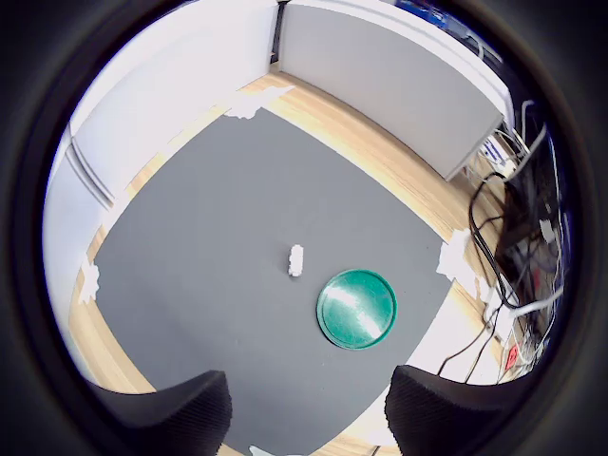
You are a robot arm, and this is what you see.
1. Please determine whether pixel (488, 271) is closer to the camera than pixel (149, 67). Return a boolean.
false
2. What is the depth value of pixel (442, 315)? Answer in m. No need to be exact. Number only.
0.28
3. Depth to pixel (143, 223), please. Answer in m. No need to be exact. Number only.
0.27
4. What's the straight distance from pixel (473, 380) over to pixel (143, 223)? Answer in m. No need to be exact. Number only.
0.52
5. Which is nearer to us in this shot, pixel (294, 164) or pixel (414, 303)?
pixel (414, 303)
